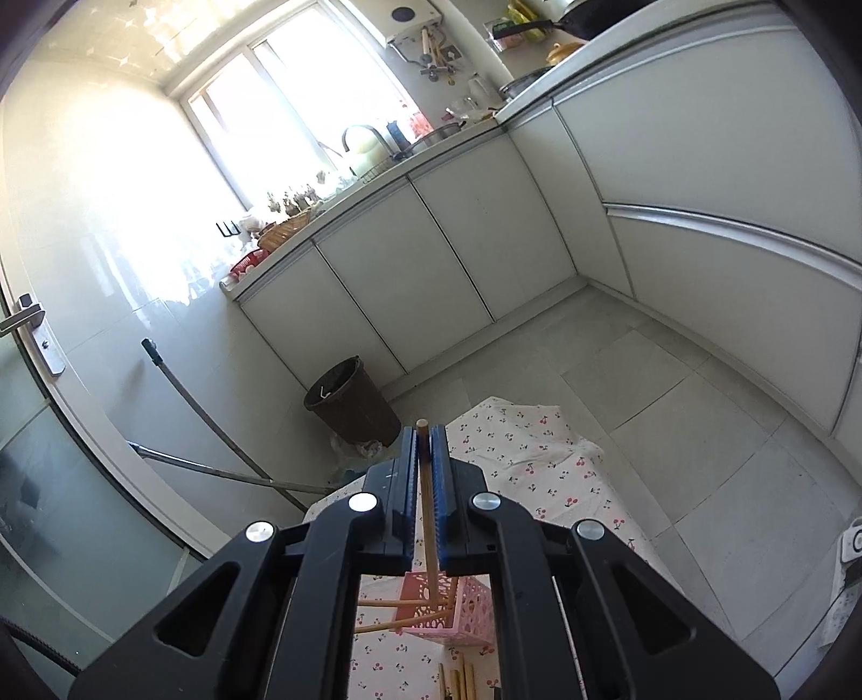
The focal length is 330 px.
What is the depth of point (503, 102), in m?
1.20
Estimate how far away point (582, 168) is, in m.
0.72
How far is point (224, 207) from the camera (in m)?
1.39
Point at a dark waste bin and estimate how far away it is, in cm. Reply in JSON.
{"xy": [345, 397], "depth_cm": 105.3}
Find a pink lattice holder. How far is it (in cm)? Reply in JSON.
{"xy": [468, 625], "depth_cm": 24.2}
